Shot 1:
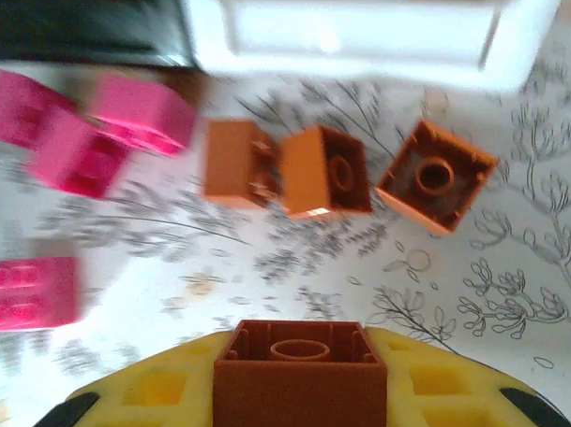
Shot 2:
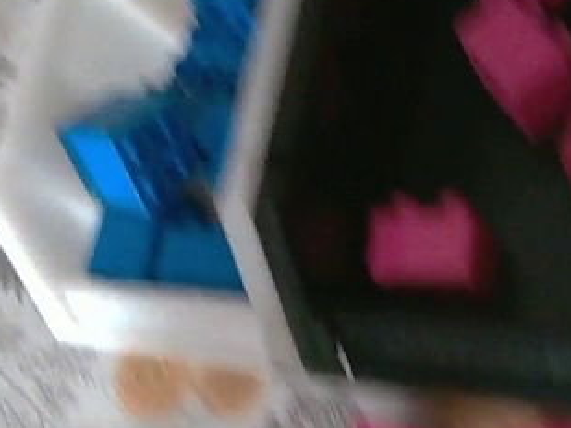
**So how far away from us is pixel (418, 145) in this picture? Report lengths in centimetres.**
26.2

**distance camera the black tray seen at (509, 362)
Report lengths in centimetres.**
18.3

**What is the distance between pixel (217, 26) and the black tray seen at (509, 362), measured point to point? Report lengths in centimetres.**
16.2

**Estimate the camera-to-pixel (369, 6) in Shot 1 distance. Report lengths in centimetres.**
12.1

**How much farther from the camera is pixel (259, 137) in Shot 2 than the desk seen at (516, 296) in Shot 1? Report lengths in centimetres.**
6.5

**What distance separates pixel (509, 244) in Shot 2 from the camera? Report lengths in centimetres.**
23.5

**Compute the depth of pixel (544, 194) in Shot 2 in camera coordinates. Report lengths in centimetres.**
23.5

